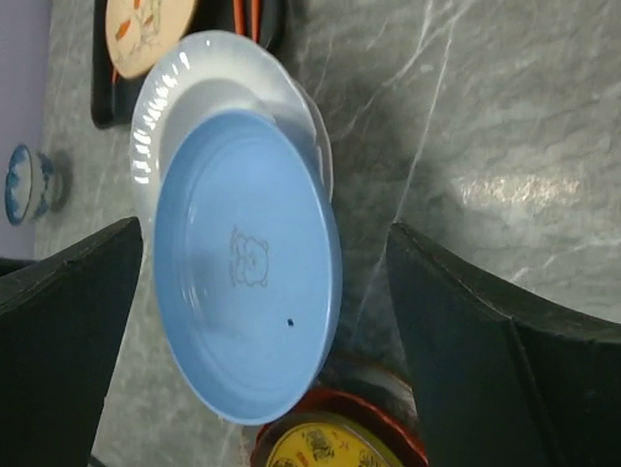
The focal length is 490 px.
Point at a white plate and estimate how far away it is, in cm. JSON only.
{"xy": [214, 73], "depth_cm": 34.7}
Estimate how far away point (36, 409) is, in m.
0.087
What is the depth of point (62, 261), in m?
0.105
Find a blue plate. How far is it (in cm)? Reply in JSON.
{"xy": [248, 257], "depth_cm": 33.5}
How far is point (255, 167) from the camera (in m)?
0.328
